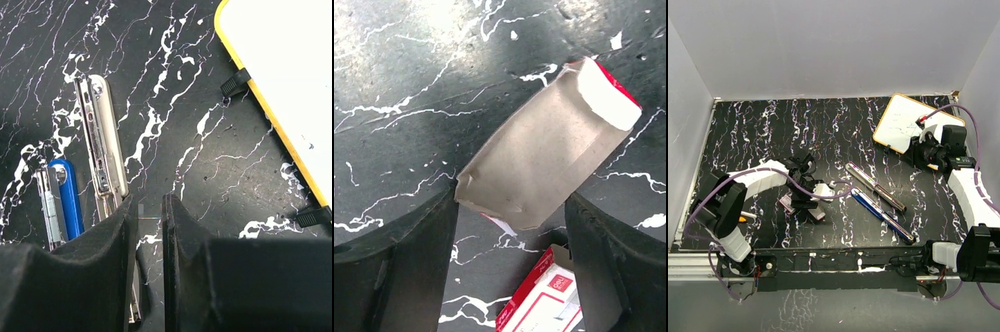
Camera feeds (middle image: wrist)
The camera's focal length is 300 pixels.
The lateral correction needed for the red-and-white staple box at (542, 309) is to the right.
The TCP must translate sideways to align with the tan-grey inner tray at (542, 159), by 12 mm right.
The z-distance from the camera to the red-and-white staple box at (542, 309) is 160 mm.
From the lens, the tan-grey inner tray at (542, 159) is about 108 mm away.
